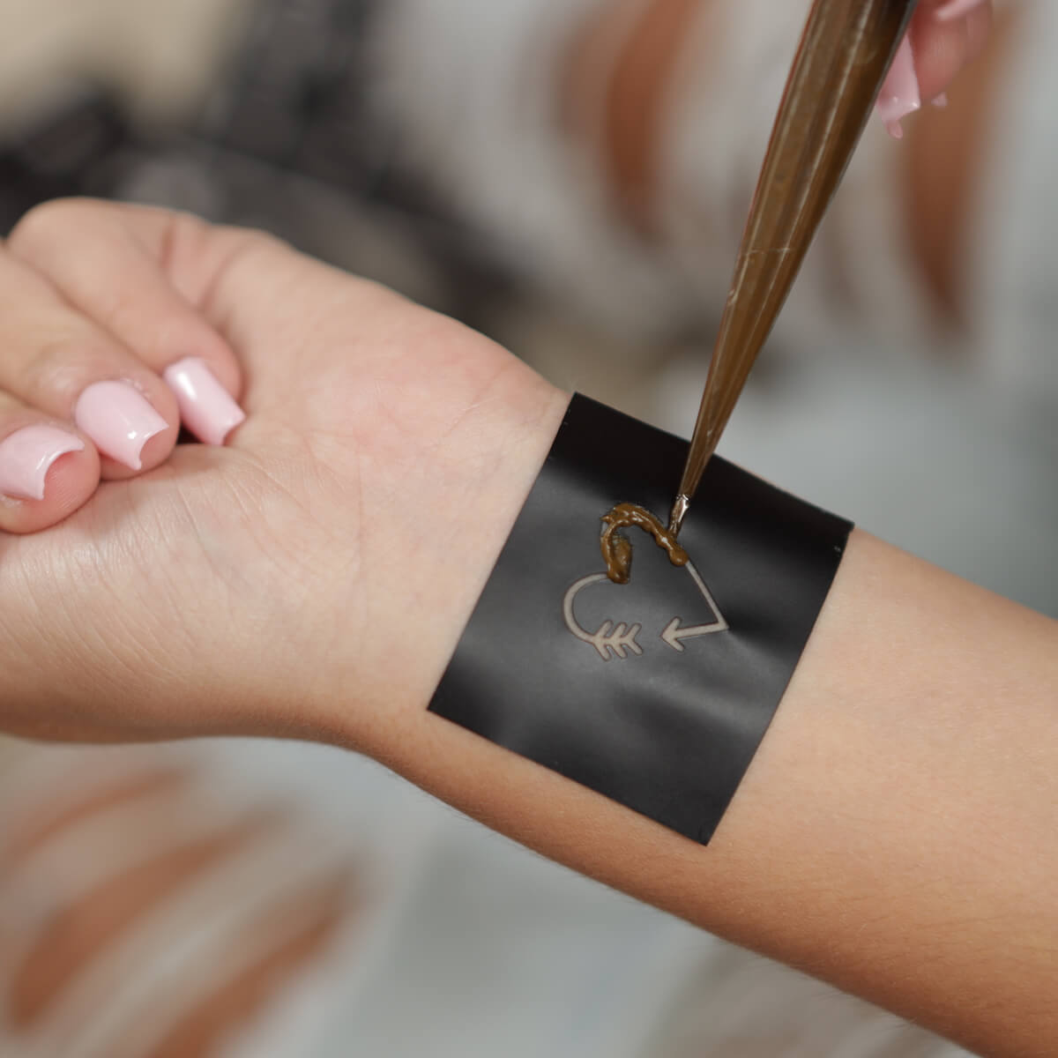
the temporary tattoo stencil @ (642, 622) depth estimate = 21.3 centimeters.
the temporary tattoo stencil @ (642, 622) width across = 4.6 centimeters.
